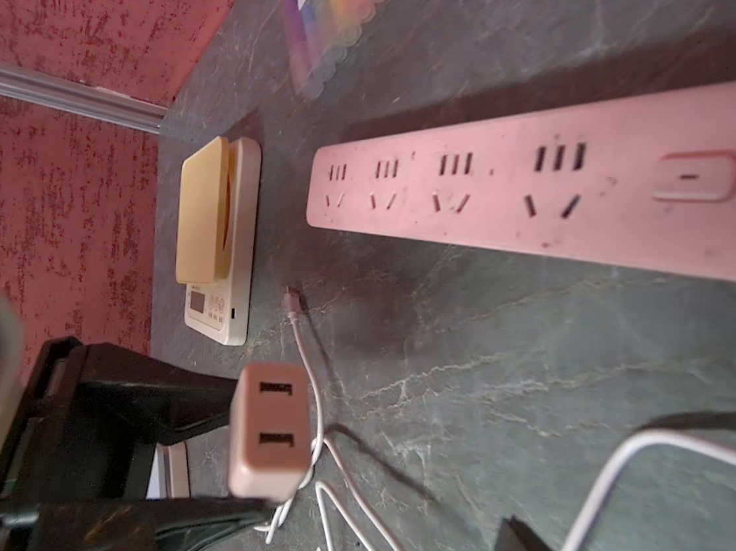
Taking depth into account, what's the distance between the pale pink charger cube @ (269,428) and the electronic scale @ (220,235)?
263 millimeters
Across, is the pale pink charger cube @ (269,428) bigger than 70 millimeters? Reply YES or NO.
NO
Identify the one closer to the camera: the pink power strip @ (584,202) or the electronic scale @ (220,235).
the pink power strip
